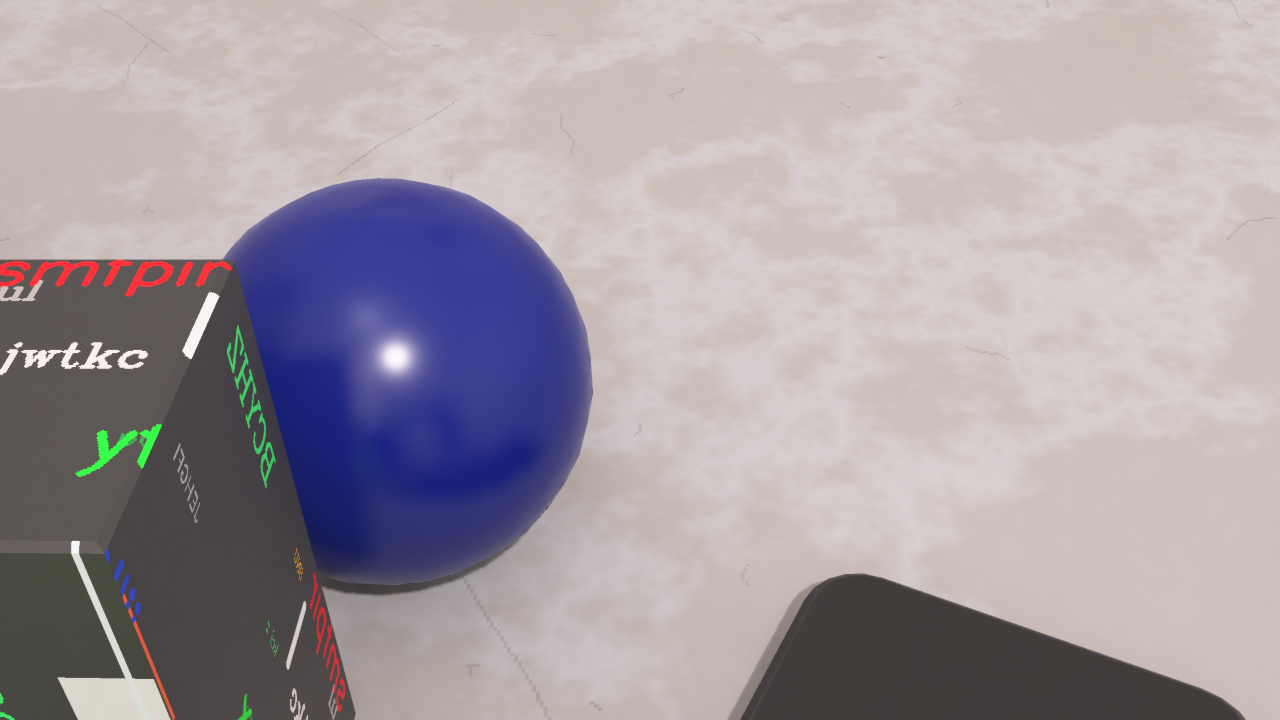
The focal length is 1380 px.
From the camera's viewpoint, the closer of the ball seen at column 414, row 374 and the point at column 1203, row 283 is the ball seen at column 414, row 374.
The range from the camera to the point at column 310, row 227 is 0.206 meters.
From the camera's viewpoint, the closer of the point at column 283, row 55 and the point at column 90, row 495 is the point at column 90, row 495.
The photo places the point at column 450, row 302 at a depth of 0.200 meters.
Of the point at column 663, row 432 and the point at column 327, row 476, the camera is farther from the point at column 663, row 432.
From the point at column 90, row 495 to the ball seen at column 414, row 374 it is 0.070 meters.
